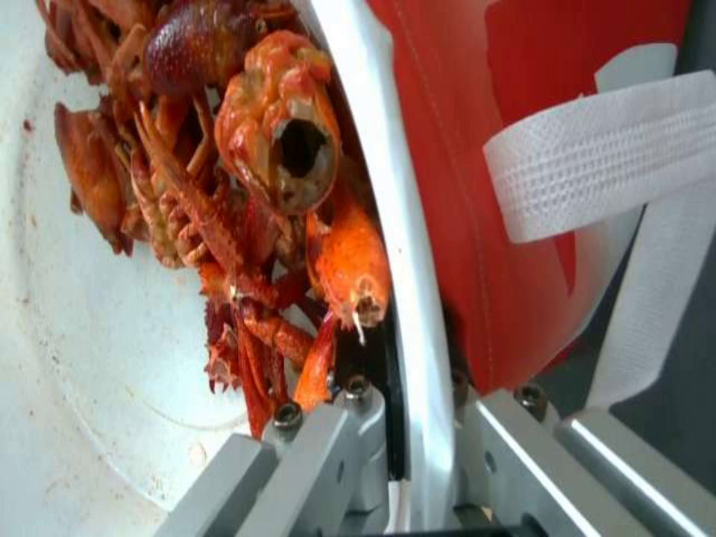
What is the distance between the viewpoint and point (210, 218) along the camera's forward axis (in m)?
0.133

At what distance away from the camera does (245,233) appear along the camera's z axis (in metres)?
0.134

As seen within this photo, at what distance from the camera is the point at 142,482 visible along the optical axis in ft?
0.665

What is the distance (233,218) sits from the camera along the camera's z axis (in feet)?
0.443

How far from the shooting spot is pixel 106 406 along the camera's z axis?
201mm
